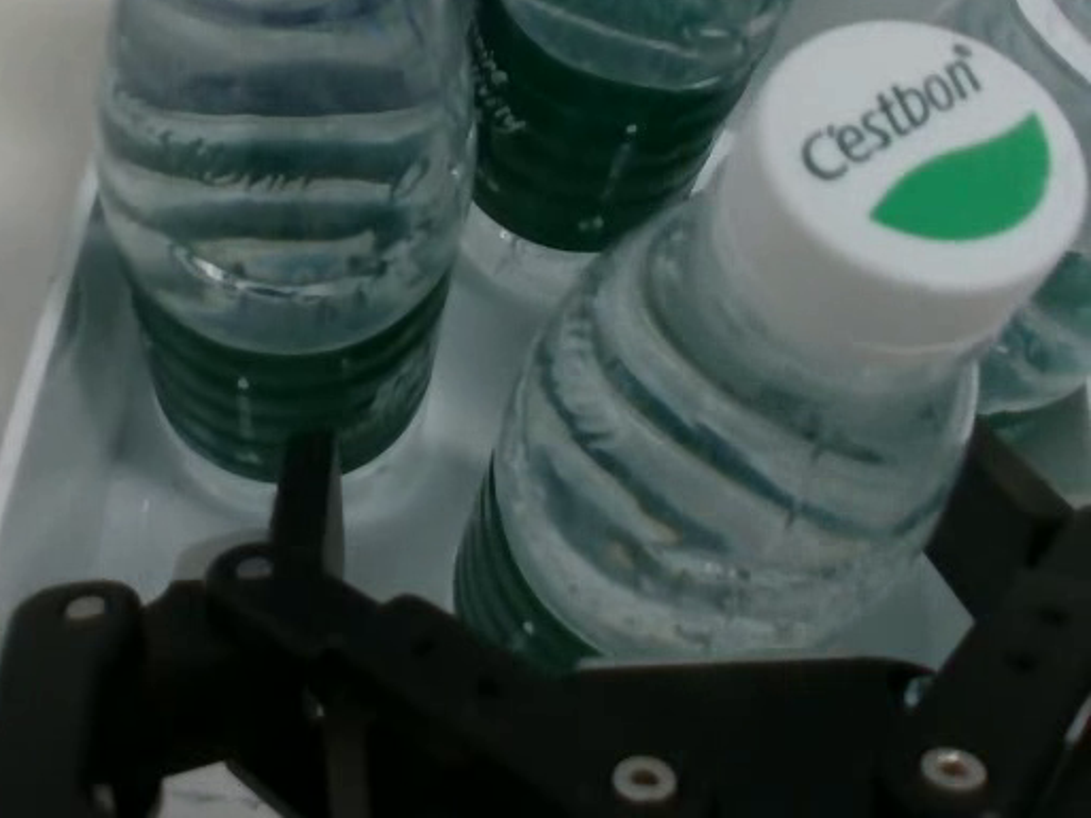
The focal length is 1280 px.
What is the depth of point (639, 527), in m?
0.162
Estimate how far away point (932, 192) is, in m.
0.124
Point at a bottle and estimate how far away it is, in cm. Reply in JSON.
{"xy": [739, 419], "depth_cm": 14.5}
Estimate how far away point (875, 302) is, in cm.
12.2
